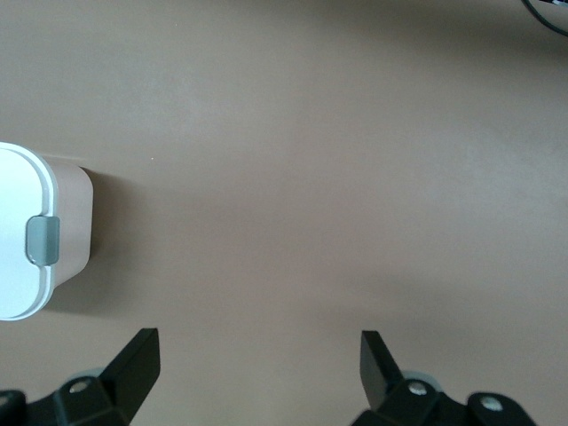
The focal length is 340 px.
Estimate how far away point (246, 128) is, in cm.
57.6
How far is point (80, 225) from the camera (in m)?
0.542
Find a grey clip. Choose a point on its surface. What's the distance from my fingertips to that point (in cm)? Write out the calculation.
Where the fingertips would meet: at (263, 339), depth ≈ 16.4 cm
Grey clip: at (43, 241), depth ≈ 44.5 cm
Forward = object depth - fingertip depth = 44.5 - 16.4 = 28.1 cm
Right of the fingertips ≈ -30.7 cm
Down from the fingertips ≈ -2.4 cm
Straight-line distance = √(forward² + right² + down²) = √(28.1² + (-30.7)² + (-2.4)²) = 41.7 cm
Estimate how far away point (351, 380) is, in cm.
62.4
